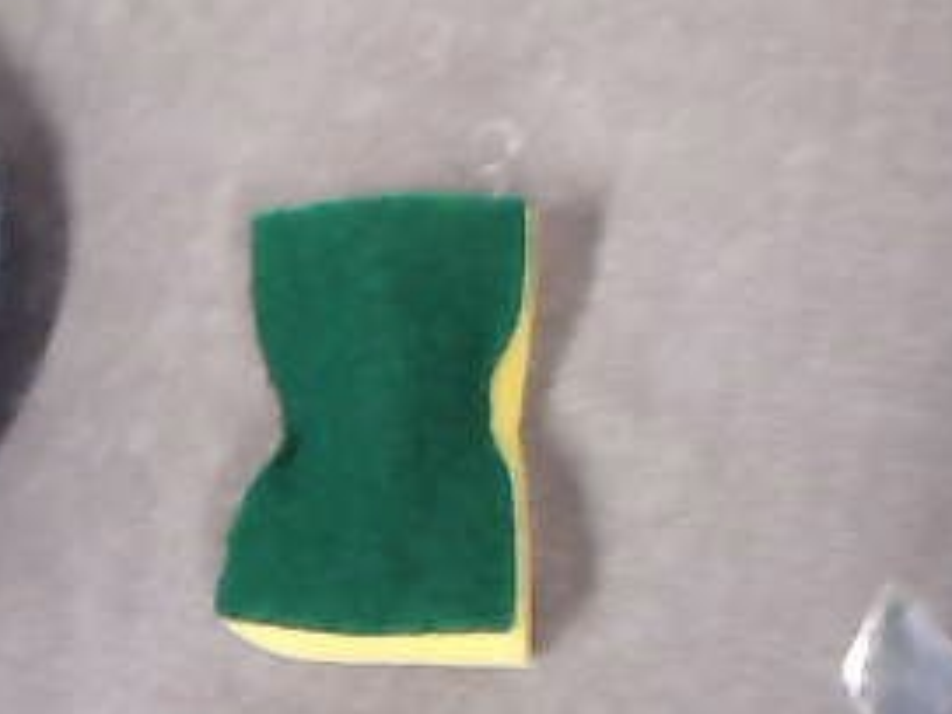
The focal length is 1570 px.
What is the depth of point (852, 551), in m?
0.33
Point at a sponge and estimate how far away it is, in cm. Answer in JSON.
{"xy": [383, 425], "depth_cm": 34.2}
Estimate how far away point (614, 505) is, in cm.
35.3
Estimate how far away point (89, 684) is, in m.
0.38
